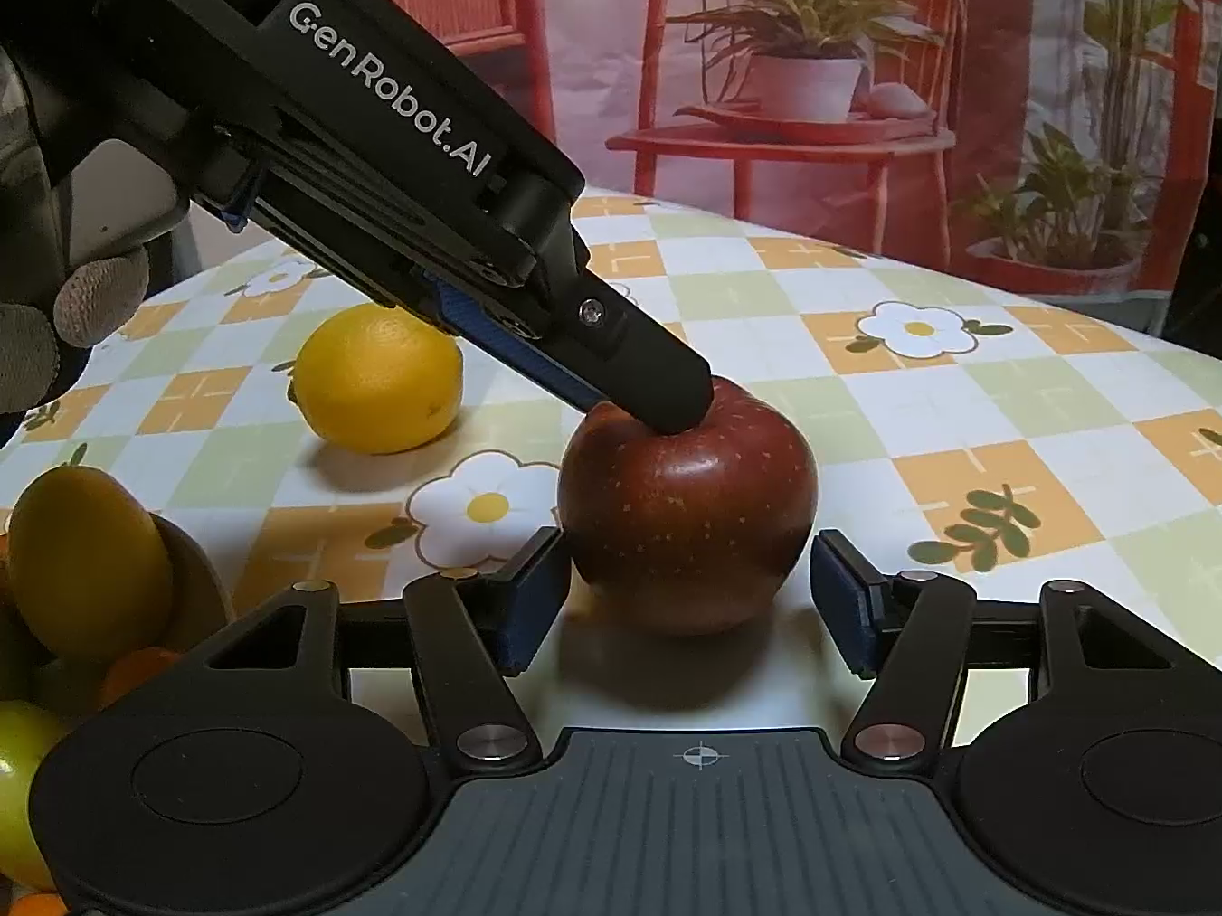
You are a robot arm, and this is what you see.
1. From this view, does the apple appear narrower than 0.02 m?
no
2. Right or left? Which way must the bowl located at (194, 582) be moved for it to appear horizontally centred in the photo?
right
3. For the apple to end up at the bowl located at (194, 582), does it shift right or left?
left
